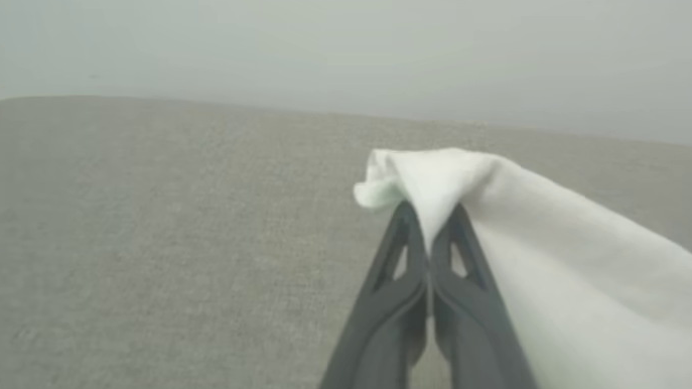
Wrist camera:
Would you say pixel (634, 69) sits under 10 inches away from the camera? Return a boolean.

False

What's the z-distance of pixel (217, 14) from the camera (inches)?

23.2 inches.

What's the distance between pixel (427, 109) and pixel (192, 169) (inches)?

13.2 inches.

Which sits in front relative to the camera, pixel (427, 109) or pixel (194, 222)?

Pixel (194, 222).

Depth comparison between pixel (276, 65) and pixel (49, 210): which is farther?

Pixel (276, 65).

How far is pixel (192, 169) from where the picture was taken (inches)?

14.2 inches.

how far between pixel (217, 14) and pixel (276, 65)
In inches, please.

3.2 inches.

